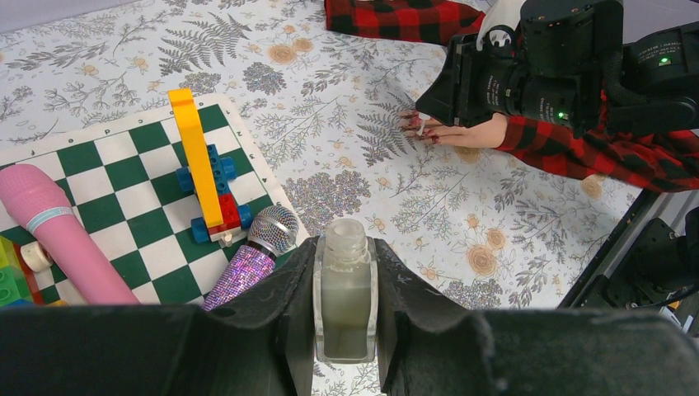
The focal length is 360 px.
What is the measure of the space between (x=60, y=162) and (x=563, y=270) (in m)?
0.634

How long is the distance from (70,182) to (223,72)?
233 millimetres

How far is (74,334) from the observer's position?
1.27 inches

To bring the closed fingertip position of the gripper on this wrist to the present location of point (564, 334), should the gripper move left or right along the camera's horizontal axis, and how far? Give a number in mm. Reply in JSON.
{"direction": "right", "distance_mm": 22}

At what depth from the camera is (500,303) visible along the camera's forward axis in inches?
17.26

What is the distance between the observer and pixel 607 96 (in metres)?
0.295

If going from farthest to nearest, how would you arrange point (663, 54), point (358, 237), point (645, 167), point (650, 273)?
point (645, 167), point (650, 273), point (663, 54), point (358, 237)

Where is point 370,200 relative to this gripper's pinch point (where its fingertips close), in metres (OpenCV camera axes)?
(0.027, -0.021, 0.310)

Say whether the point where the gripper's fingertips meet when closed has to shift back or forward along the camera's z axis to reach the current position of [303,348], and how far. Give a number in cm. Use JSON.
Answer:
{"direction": "back", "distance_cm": 5.4}

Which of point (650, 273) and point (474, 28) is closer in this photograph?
point (650, 273)

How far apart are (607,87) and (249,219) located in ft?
1.163

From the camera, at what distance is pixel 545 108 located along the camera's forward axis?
1.099ft

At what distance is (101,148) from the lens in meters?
0.402

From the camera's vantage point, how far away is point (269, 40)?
539mm

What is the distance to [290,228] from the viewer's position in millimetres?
371

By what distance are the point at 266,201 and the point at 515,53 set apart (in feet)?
1.034

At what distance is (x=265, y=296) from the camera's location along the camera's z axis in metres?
0.086

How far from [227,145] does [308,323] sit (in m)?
0.382

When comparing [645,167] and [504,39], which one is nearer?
[504,39]

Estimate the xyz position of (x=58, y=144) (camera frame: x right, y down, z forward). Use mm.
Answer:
(-328, -64, 393)

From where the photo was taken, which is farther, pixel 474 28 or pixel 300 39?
pixel 474 28

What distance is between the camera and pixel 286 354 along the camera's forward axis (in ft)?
0.231

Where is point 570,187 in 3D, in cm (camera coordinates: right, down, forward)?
(34.7, -2.2, 55.5)

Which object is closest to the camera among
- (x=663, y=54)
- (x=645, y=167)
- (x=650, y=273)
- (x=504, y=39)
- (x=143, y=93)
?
(x=663, y=54)

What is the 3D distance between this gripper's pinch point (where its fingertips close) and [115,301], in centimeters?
27.8

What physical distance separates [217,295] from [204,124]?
8.97 inches

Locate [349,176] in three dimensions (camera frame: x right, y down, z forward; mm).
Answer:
(-2, -33, 466)
